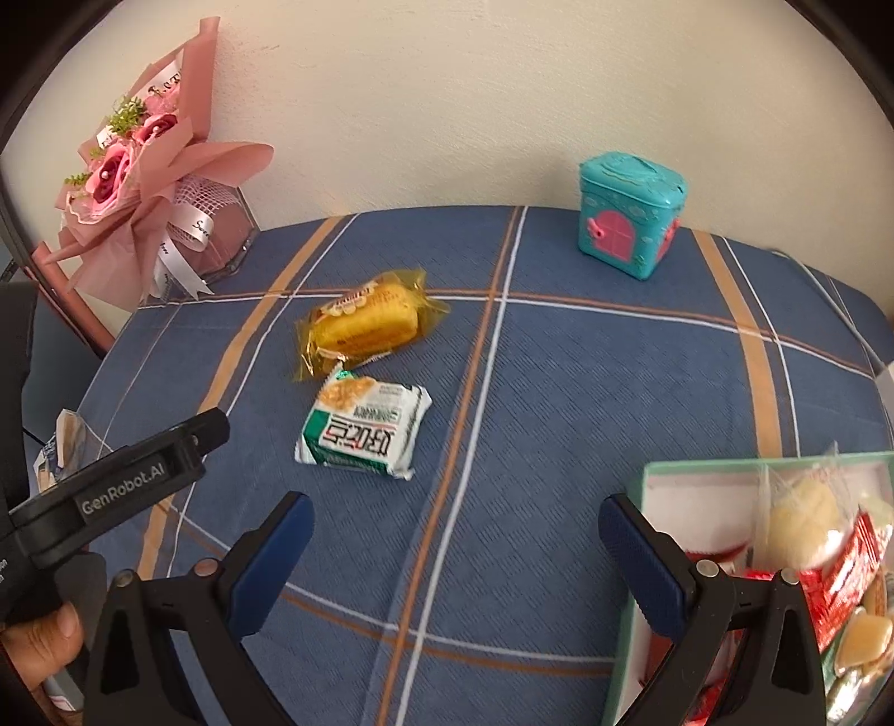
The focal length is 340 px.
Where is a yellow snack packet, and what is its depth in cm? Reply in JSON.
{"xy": [366, 330], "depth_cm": 21.5}
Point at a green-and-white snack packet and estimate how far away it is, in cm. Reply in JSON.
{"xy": [366, 430], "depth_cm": 18.1}
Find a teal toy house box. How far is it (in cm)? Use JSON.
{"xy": [632, 215], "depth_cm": 20.5}
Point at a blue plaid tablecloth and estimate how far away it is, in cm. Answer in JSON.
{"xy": [559, 391], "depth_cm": 20.2}
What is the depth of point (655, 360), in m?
0.201
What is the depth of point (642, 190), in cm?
18.4
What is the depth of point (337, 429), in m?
0.184
